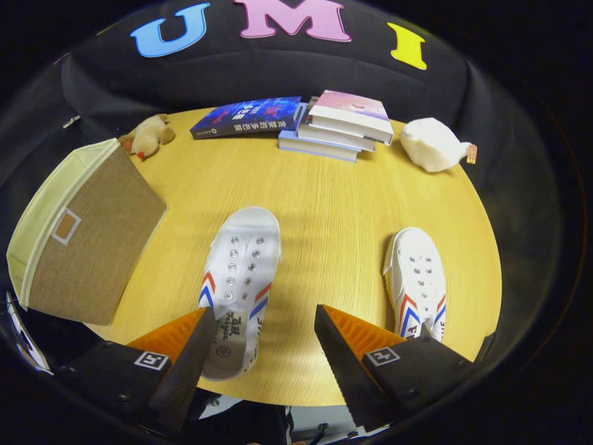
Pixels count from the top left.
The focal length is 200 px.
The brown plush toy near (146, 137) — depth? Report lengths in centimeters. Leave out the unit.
38.9
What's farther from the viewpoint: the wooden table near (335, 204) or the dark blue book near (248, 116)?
dark blue book
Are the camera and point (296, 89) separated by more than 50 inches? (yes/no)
No
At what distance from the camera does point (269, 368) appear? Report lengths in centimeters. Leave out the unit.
17.3
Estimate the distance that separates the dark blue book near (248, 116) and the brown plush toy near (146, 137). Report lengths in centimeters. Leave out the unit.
29.0
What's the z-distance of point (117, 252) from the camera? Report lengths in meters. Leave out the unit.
0.198
